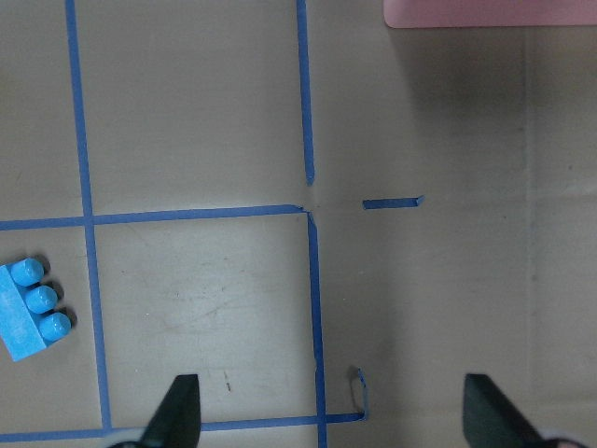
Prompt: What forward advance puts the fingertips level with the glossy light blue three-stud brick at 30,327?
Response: About 0.274 metres.

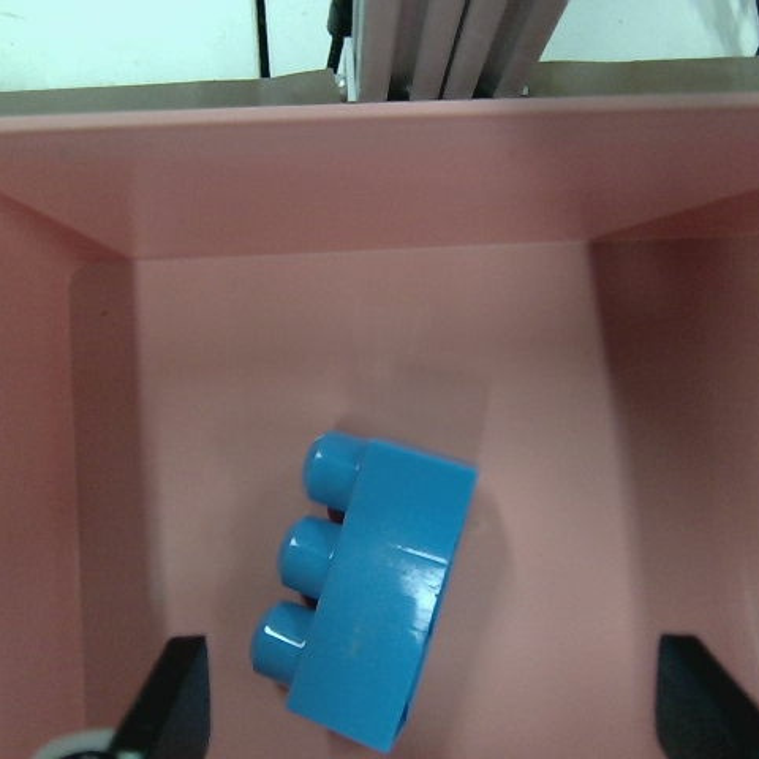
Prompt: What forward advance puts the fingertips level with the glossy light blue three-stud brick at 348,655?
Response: About 0.075 metres.

